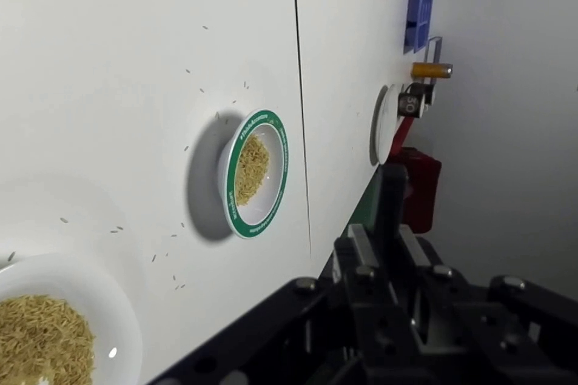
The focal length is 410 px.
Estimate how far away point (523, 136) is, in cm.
198.9
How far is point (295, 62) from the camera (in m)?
0.667
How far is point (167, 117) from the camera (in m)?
0.416
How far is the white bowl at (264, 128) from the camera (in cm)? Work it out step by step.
Physical span ~ 16.1 cm
Edge pixels: (252, 111), (252, 236)
Span in pixels = 236 - 111 = 125 px
Distance from the camera = focal length * physical span / span in pixels = 410 * 16.1 / 125 = 52.8 cm
